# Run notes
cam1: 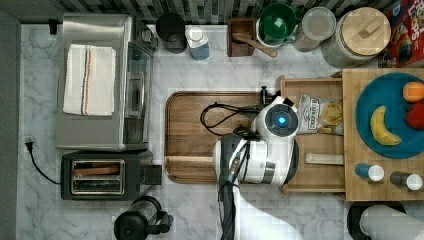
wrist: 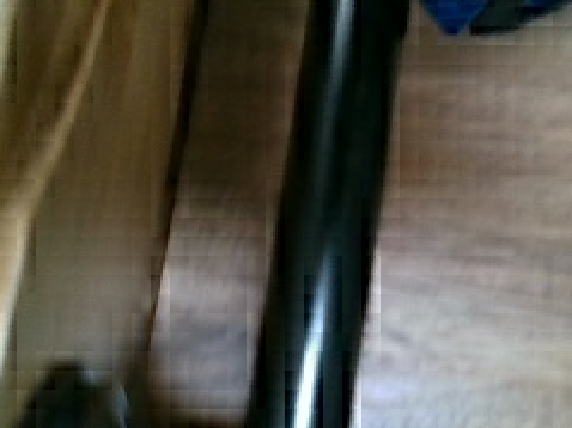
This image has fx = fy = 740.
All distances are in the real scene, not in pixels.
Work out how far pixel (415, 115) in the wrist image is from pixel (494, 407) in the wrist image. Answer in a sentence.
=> The estimated distance from pixel (494, 407) in the wrist image to pixel (415, 115) in the wrist image is 0.088 m.
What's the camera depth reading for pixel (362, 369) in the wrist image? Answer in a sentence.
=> As far as I can tell, pixel (362, 369) in the wrist image is 0.212 m from the camera.
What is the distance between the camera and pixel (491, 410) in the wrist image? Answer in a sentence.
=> The camera sees pixel (491, 410) in the wrist image at a depth of 0.208 m.
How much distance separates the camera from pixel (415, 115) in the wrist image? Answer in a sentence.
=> The camera sees pixel (415, 115) in the wrist image at a depth of 0.220 m.
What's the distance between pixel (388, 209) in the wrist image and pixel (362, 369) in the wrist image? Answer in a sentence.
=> Pixel (388, 209) in the wrist image and pixel (362, 369) in the wrist image sit about 0.047 m from each other.
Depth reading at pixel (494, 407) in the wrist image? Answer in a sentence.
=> The distance from the camera to pixel (494, 407) in the wrist image is 0.208 m.
